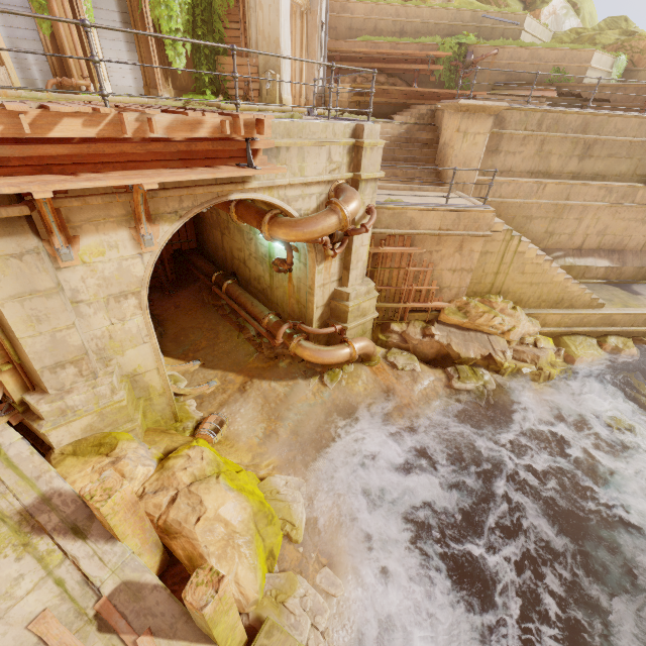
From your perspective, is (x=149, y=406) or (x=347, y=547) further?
(x=149, y=406)

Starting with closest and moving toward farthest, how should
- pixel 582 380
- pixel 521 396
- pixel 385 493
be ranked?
1. pixel 385 493
2. pixel 521 396
3. pixel 582 380

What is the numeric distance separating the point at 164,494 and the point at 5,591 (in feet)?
6.44

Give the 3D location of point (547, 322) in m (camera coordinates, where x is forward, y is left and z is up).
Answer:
(11.60, -8.07, 0.02)

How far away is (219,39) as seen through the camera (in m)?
13.2

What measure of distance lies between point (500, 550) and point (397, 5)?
73.3 feet

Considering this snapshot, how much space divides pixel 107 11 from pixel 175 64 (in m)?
2.41

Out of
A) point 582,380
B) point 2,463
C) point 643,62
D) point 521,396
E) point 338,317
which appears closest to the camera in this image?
point 2,463

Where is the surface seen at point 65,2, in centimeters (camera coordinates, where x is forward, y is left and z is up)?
(1053, 841, 1045)

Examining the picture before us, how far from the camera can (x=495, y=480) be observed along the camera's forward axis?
8156 millimetres

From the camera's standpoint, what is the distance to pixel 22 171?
3992mm

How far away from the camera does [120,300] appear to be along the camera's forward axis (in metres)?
5.61

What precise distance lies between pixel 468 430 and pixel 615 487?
11.4 feet

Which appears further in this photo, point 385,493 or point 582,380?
point 582,380

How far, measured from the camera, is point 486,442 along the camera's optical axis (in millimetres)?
8891

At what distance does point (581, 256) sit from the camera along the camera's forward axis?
13234 millimetres

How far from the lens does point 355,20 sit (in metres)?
16.2

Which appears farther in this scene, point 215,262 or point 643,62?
point 643,62

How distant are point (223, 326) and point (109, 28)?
27.1 feet

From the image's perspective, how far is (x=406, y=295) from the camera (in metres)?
10.6

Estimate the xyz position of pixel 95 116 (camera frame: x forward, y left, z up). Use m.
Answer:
(3.79, 2.67, 2.42)

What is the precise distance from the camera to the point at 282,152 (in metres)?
6.30

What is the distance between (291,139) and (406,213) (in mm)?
4098
